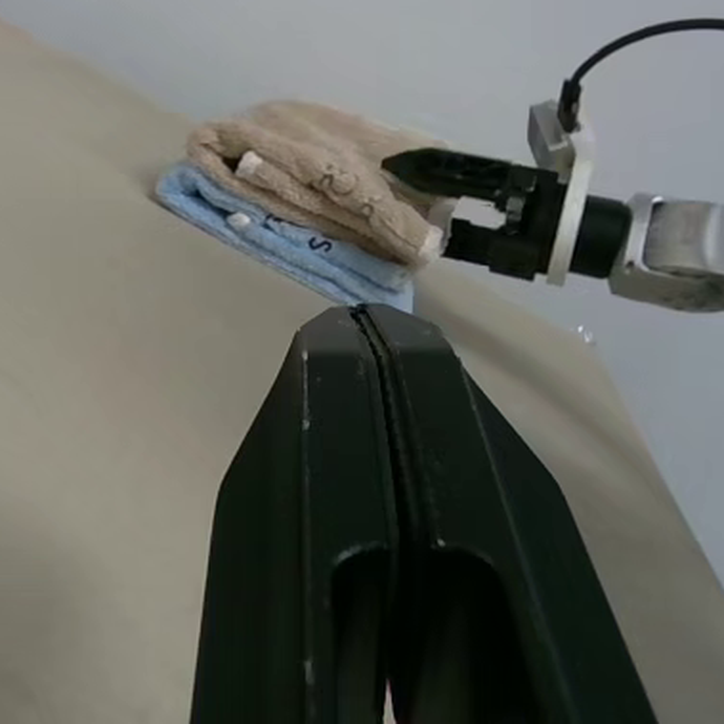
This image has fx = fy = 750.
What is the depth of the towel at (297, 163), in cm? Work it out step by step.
Actual size ~ 15.6 cm
Edge pixels: (196, 131), (449, 211)
Size in pixels = sqrt((449 - 196)**2 + (211 - 131)**2) = 265 px
Depth = focal length * actual size / size in pixels = 750 * 15.6 / 265 = 44.2 cm
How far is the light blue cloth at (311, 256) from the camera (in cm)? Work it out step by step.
Actual size ~ 16.4 cm
Edge pixels: (159, 181), (411, 305)
Size in pixels = sqrt((411 - 159)**2 + (305 - 181)**2) = 281 px
Depth = focal length * actual size / size in pixels = 750 * 16.4 / 281 = 43.8 cm
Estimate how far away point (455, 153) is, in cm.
42.5
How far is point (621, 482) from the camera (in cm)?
37.4
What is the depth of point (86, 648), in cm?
14.7
